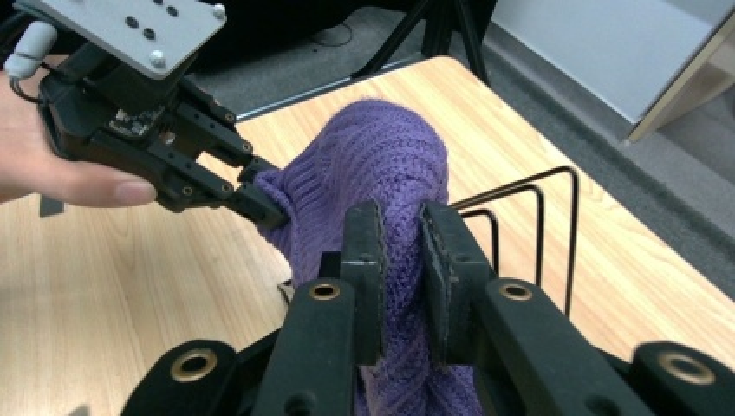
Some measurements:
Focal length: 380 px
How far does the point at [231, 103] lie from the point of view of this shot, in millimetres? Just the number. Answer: 1355
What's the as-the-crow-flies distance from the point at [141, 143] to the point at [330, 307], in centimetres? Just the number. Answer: 17.4
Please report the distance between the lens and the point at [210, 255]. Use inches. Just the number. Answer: 14.1
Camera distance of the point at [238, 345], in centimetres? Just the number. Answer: 31.0
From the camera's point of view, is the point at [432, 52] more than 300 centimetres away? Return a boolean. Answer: false
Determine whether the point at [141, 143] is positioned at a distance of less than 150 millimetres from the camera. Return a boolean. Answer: false
